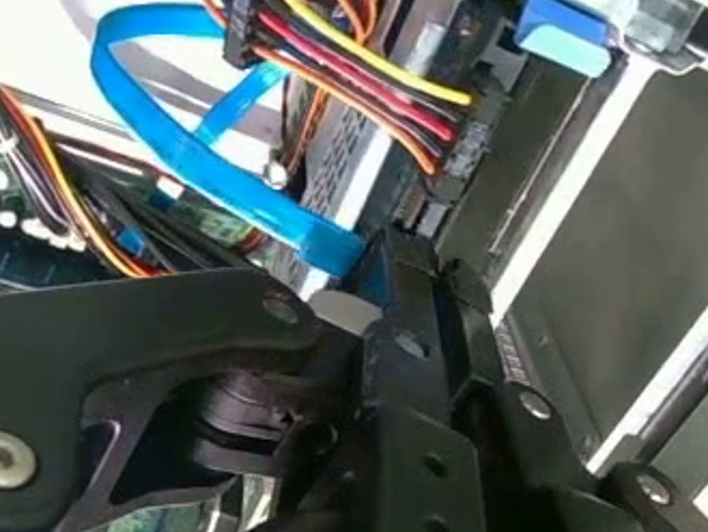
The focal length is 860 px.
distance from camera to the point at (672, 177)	0.246 meters.
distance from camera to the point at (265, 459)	0.114 meters.
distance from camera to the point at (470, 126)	0.162 meters.
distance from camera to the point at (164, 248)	0.270 meters.
